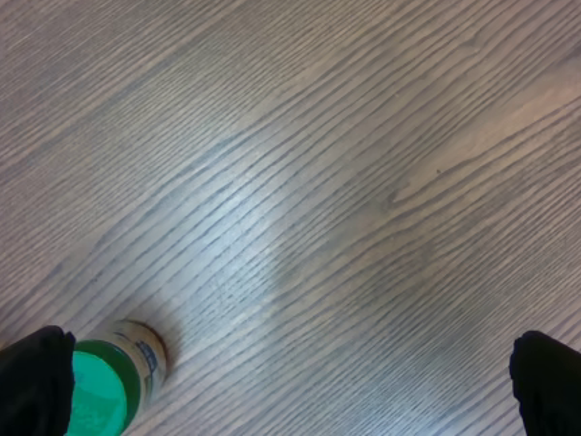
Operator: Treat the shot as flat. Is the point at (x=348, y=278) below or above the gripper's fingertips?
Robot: above
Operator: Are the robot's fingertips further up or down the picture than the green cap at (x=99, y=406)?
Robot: up
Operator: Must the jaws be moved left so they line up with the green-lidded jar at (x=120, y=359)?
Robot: yes
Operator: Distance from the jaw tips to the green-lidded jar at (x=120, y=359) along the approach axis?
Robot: 13.3cm
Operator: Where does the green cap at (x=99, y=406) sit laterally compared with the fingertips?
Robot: 12.4cm to the left
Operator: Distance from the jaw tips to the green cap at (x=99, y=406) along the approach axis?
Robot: 11.2cm
